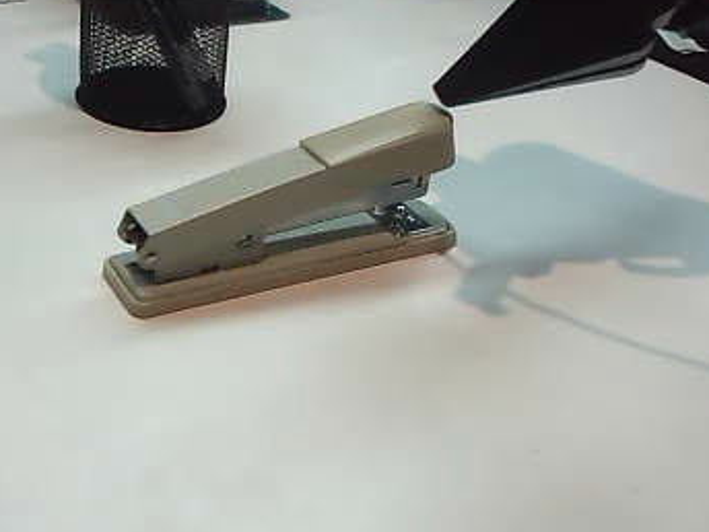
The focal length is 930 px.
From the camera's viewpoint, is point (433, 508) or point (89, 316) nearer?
point (433, 508)

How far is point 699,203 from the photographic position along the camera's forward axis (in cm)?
50.1

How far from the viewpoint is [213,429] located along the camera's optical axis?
0.304 meters

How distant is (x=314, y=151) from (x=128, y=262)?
0.087 meters

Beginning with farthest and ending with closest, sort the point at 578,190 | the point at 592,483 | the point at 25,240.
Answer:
the point at 578,190, the point at 25,240, the point at 592,483

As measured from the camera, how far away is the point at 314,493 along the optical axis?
0.943 ft

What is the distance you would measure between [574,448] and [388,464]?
0.220 ft

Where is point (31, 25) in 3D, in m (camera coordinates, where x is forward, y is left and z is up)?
(0.584, 0.205, 0.153)

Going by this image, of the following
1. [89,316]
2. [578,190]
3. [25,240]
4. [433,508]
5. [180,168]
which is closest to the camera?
[433,508]

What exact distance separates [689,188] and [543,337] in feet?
0.597

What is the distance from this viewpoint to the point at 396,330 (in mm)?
367

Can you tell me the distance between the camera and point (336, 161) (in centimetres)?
37.3

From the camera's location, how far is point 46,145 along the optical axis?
45.1 cm

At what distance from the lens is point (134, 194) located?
1.395 feet

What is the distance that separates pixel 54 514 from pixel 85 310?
10.1 cm

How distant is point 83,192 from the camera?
420mm

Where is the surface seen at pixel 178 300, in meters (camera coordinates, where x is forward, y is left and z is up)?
(0.354, 0.068, -0.013)

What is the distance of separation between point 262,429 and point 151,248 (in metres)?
0.085

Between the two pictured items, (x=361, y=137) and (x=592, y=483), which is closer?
(x=592, y=483)

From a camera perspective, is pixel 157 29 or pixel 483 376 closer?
pixel 483 376

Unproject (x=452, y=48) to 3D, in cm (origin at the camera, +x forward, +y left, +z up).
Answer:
(65.4, -6.6, 14.9)

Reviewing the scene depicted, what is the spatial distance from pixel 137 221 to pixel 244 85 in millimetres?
220

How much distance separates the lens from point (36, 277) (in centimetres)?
35.9
